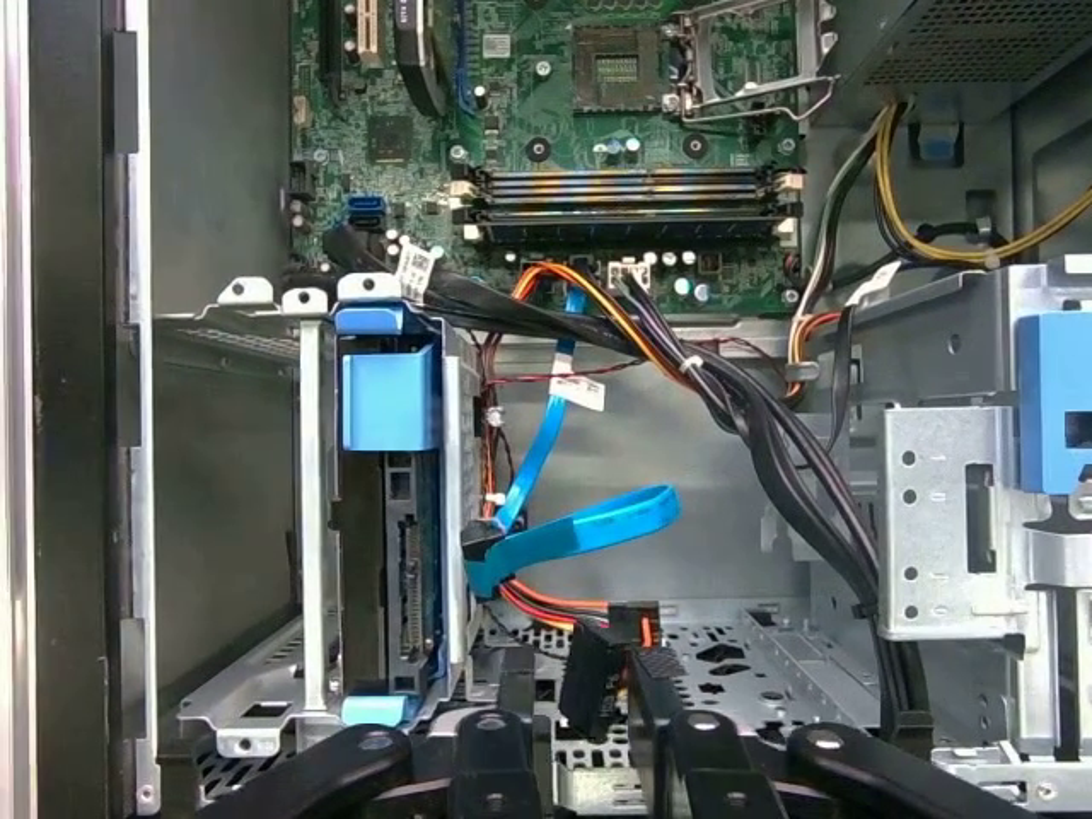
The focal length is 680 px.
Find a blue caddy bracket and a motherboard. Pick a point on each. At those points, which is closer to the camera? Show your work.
Blue caddy bracket: pixel (1051, 340), depth ≈ 16.6 cm
Motherboard: pixel (499, 135), depth ≈ 32.5 cm
Comparison: 16.6 < 32.5
Closer to the camera: blue caddy bracket
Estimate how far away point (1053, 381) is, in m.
0.166
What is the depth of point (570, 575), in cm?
34.1
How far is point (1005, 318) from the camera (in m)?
0.178
